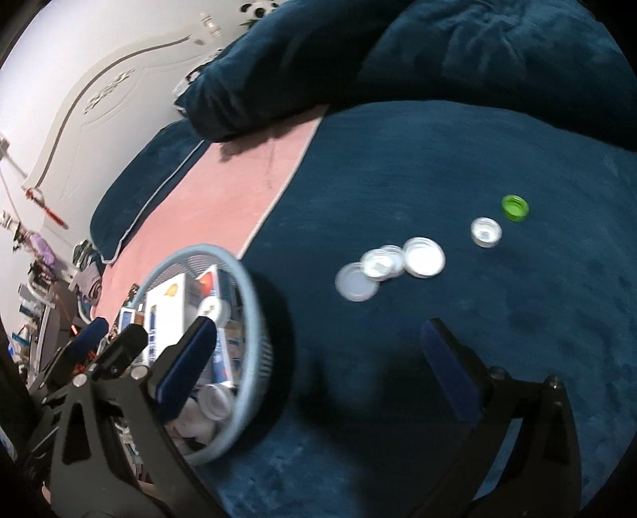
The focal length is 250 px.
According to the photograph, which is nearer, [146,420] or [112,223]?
[146,420]

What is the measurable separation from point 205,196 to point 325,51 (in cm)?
40.7

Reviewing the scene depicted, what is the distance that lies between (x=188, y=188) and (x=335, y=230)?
504 millimetres

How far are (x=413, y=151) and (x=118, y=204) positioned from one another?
0.856m

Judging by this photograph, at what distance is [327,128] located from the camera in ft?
1.489

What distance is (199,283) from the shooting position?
0.729 ft

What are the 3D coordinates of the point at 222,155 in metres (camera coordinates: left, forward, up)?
(0.261, 0.618, 0.280)

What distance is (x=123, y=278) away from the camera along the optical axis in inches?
18.89

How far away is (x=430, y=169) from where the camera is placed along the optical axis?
287 millimetres

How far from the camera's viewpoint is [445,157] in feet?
0.930

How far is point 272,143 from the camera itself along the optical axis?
1.664 feet

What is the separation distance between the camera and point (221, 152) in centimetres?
63.4

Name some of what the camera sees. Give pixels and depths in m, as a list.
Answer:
- green cap (516,208): 0.194 m
- single white cap (485,231): 0.200 m

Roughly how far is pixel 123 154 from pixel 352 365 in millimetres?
1108

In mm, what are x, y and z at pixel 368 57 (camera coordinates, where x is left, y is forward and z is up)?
(-101, 342, 373)

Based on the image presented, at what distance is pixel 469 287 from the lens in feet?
0.630

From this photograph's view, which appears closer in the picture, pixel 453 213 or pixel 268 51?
pixel 453 213

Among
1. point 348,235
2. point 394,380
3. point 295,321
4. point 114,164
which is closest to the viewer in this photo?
point 394,380
